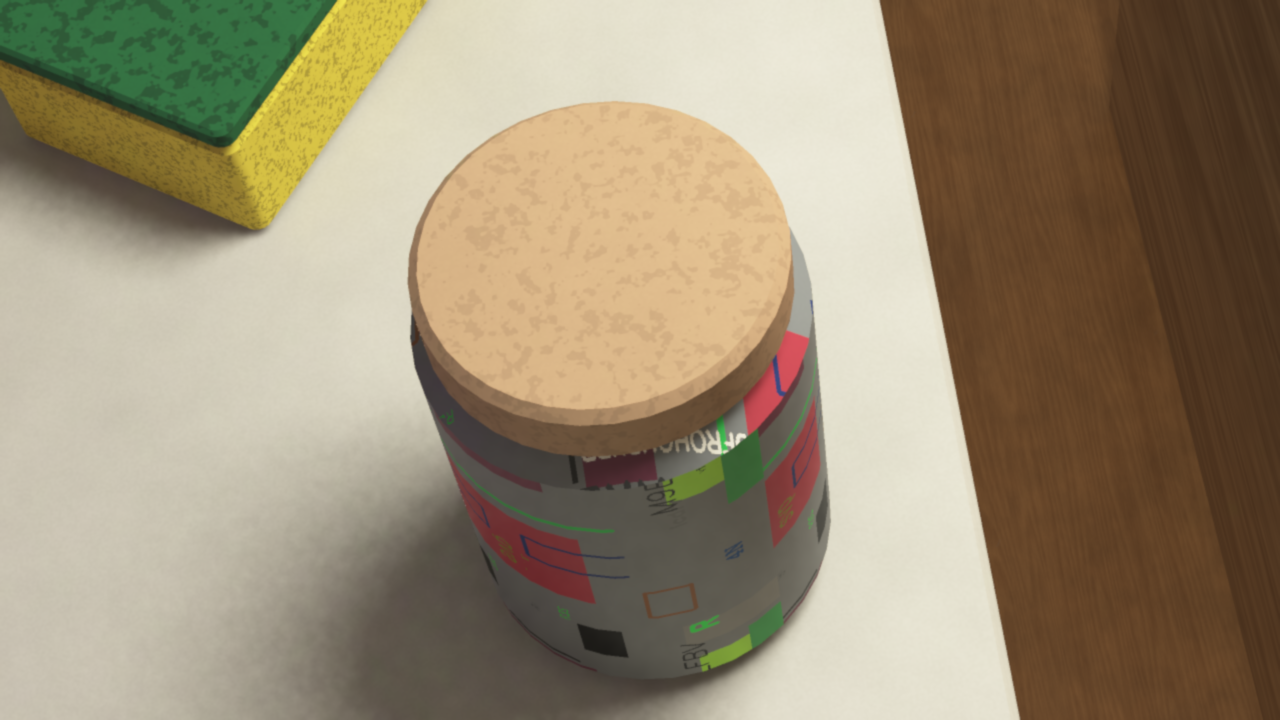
(1) Estimate the camera's range to the jar at (x=626, y=384). Give it in inches.
Solution: about 16.1 inches
(2) Range to the spot at (x=603, y=231) in inches?
Solution: about 16.8 inches
(3) Estimate how far from the lens the spot at (x=195, y=6) is. Give it in inches.
Solution: about 21.8 inches
(4) What is the true 3D distance from the jar at (x=626, y=384) to the spot at (x=1082, y=371) in inches?
Solution: about 48.7 inches
(5) Q: distance between the spot at (x=739, y=11) and the spot at (x=1259, y=197) in inches?
Solution: about 29.9 inches
(6) Tell me: the spot at (x=1082, y=371) or the spot at (x=860, y=95), which is nearer the camera?
Solution: the spot at (x=860, y=95)
(7) Tell me whether the spot at (x=680, y=100) is closer to the camera than the spot at (x=1259, y=197).
Solution: yes
(8) what is distance of the spot at (x=739, y=11) to the camera
Give it in inches.
Solution: about 23.1 inches
